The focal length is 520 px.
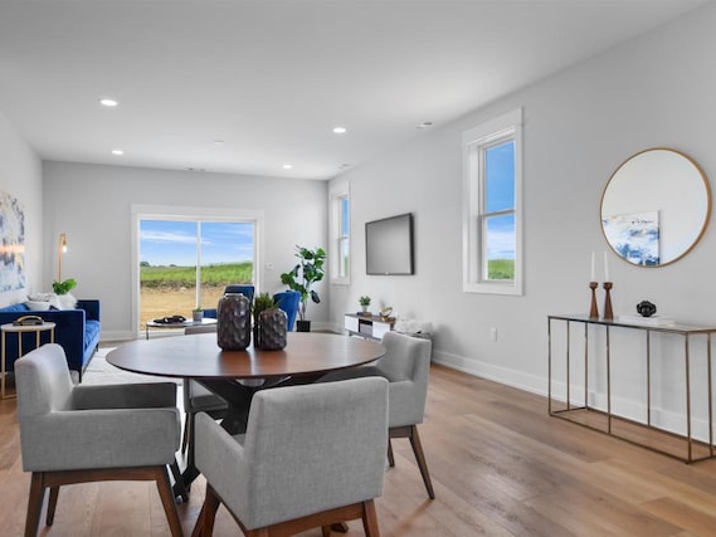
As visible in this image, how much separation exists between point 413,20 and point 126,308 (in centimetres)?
607

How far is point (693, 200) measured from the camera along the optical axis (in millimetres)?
3118

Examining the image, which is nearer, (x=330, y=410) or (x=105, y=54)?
(x=330, y=410)

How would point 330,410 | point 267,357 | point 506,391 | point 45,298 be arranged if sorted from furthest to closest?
1. point 45,298
2. point 506,391
3. point 267,357
4. point 330,410

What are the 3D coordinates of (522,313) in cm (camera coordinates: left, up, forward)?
(-140, -39, 447)

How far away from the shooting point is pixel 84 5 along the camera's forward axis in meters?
3.04

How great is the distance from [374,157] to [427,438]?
4.58 metres

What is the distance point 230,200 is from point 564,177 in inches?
216

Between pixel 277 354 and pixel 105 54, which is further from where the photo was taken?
pixel 105 54

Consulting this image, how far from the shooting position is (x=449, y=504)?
228 centimetres

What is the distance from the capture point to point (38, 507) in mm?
1791

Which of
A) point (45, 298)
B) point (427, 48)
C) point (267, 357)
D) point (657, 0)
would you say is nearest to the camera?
point (267, 357)

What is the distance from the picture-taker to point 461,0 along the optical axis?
3.00 metres

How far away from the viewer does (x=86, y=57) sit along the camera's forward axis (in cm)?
373

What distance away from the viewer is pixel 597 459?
2824mm

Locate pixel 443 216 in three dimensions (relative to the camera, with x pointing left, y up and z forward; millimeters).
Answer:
(-908, 548, 5564)

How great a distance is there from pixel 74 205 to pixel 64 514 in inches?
242

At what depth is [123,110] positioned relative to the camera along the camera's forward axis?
194 inches

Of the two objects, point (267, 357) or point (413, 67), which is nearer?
point (267, 357)

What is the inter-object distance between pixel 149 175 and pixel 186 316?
7.17 feet

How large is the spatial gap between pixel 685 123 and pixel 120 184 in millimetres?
6989

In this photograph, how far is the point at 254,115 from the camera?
16.8ft

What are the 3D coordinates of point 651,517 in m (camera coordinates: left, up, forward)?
(-1.21, -1.03, 2.17)
